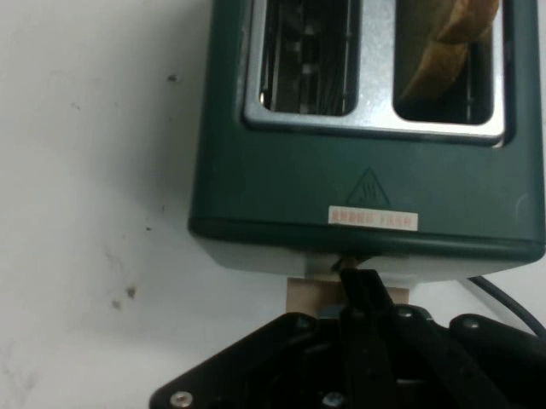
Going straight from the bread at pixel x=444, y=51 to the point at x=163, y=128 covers 208 mm.
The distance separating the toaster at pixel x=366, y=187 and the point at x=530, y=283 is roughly 208 mm.
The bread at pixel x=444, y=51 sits 191 mm from the camera.
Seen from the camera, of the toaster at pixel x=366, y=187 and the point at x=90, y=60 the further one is the point at x=90, y=60.
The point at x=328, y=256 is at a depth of 196 mm.
